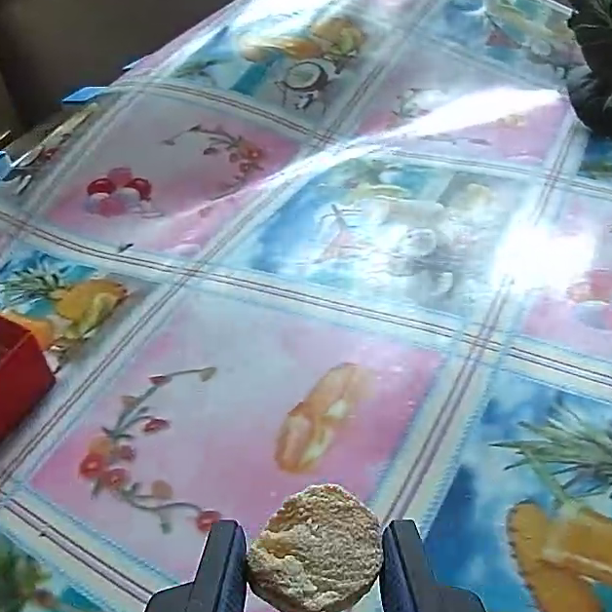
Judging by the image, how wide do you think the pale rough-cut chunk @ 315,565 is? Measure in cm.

2.5 cm

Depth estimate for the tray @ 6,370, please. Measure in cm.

23.4 cm

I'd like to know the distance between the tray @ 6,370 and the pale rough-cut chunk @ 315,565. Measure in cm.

18.0 cm

